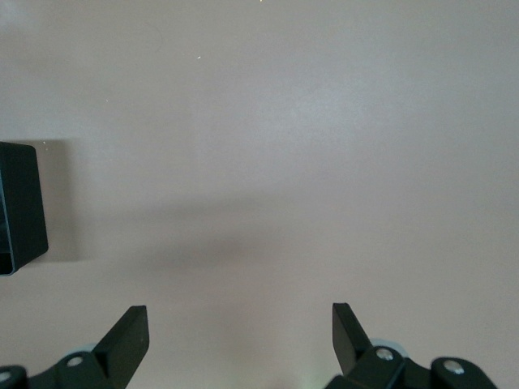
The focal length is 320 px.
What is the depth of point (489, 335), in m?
0.655
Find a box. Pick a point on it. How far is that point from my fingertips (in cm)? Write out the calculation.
Where the fingertips would meet: pixel (240, 309), depth ≈ 16.4 cm
Box: pixel (20, 207), depth ≈ 56.1 cm
Forward = object depth − fingertip depth = 56.1 − 16.4 = 39.7 cm
Right of the fingertips ≈ -42.5 cm
Down from the fingertips ≈ -3.8 cm
Total distance = √(forward² + right² + down²) = √(39.7² + (-42.5)² + (-3.8)²) = 58.3 cm
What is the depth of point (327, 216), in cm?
62.7
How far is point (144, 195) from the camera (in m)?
0.630
